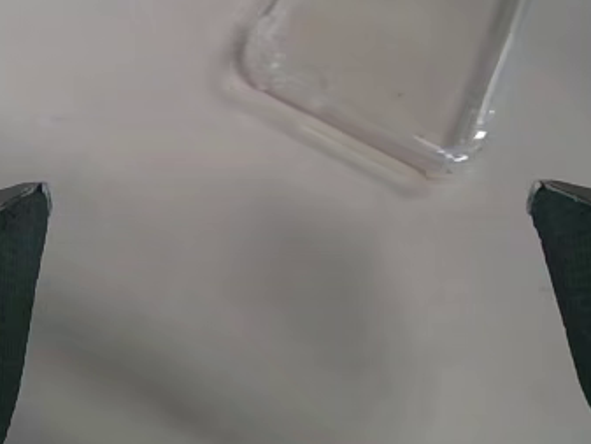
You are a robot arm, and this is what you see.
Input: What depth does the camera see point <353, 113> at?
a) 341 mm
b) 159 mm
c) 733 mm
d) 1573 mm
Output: b
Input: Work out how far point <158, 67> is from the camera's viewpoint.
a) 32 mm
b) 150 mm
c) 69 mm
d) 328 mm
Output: b
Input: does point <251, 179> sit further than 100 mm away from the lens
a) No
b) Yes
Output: b
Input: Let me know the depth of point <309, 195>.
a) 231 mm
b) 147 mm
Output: b
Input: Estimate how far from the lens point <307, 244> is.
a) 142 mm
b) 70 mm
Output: a
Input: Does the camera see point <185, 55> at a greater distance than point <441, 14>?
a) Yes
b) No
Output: b
